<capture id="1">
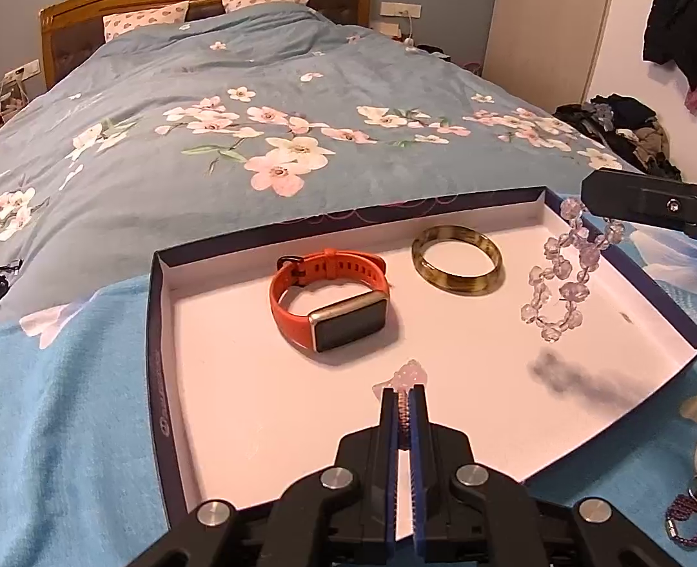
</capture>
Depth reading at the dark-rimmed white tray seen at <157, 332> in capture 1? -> 182 millimetres.
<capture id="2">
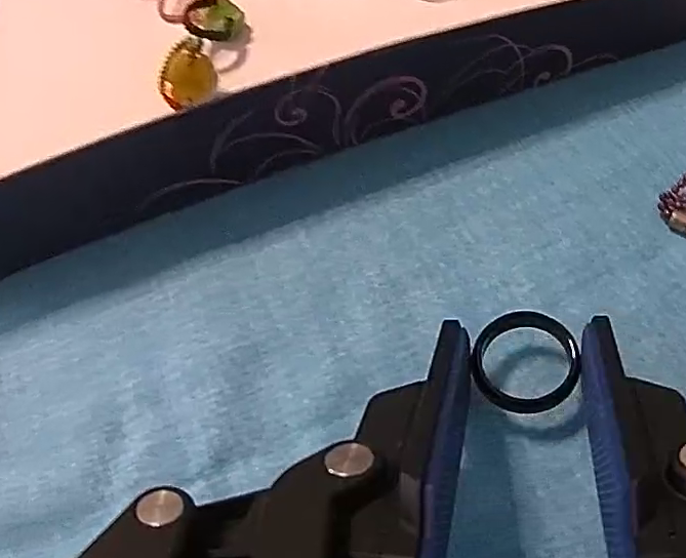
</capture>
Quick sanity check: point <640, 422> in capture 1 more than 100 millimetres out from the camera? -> Yes.
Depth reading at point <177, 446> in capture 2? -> 132 millimetres.
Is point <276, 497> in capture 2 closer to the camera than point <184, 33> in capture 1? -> Yes.
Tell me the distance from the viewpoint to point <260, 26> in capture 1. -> 1408 millimetres.
